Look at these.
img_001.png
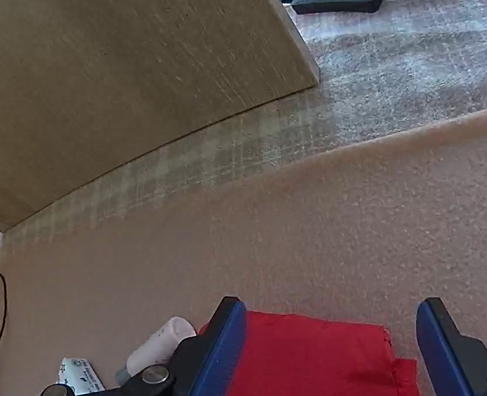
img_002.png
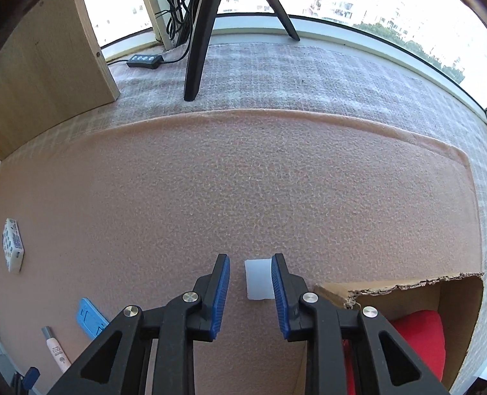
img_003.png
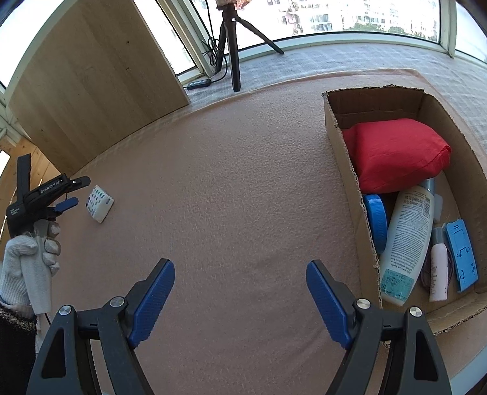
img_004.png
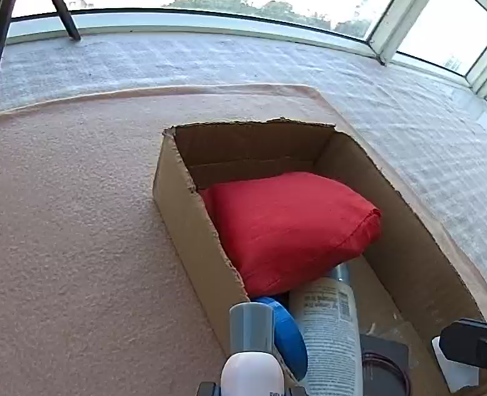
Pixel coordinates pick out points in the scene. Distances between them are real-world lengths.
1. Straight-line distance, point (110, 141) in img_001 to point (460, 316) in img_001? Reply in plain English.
Point (110, 141) in img_001 and point (460, 316) in img_001 are 0.270 m apart.
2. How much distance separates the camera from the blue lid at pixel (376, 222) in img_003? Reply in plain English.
Relative to the camera, the blue lid at pixel (376, 222) in img_003 sits at a depth of 0.118 m.
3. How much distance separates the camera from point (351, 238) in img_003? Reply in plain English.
Point (351, 238) in img_003 has a depth from the camera of 0.176 m.
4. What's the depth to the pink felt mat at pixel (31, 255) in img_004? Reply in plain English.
The estimated depth of the pink felt mat at pixel (31, 255) in img_004 from the camera is 0.221 m.
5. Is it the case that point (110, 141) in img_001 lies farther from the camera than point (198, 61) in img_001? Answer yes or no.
Yes
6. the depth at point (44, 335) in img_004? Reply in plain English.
The estimated depth of point (44, 335) in img_004 from the camera is 0.188 m.
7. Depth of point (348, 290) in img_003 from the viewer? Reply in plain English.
The distance between the lens and point (348, 290) in img_003 is 0.078 m.
